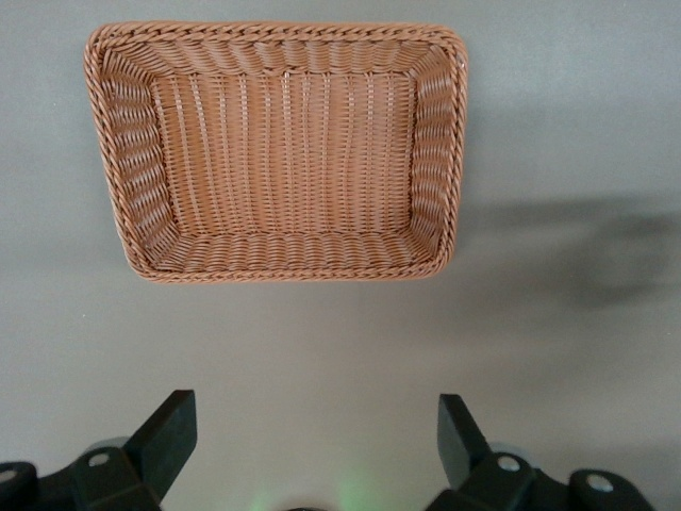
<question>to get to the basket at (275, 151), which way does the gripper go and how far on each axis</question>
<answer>left 65mm; up 154mm; forward 298mm</answer>
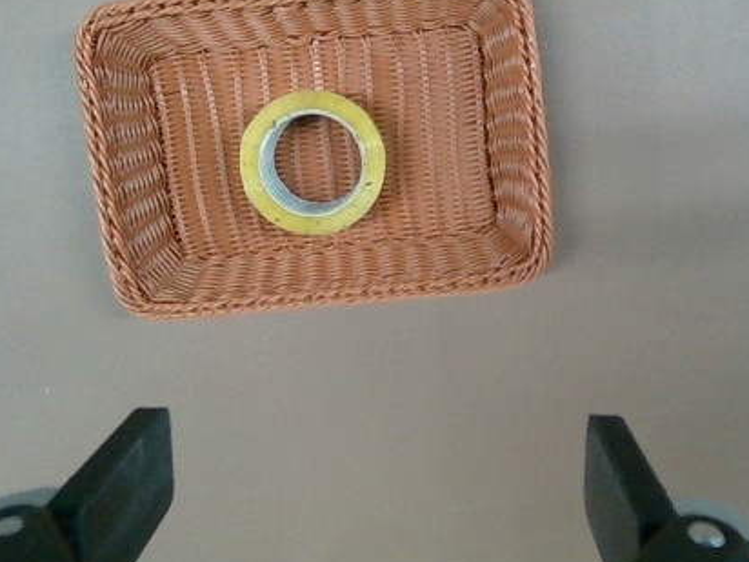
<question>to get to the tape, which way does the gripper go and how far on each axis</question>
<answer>left 92mm; up 10mm; forward 383mm</answer>
